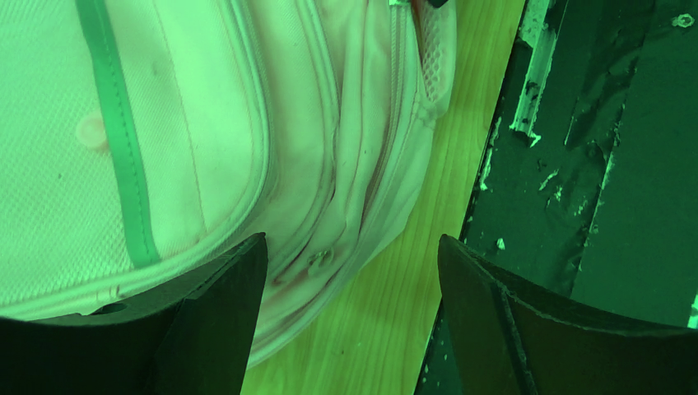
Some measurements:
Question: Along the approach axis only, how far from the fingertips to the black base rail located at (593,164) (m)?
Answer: roughly 0.06 m

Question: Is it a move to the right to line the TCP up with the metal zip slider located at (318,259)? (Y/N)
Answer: N

